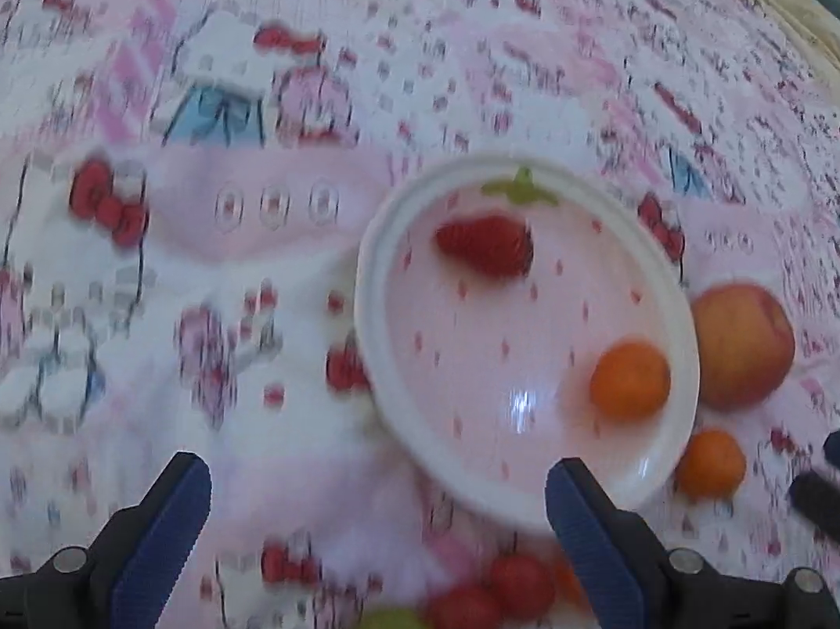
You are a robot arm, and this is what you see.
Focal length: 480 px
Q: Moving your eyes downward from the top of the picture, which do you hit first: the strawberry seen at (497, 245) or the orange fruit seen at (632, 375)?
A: the strawberry
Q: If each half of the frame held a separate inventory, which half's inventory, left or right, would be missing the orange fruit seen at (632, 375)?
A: left
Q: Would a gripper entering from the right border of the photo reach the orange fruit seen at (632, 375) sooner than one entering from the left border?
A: yes
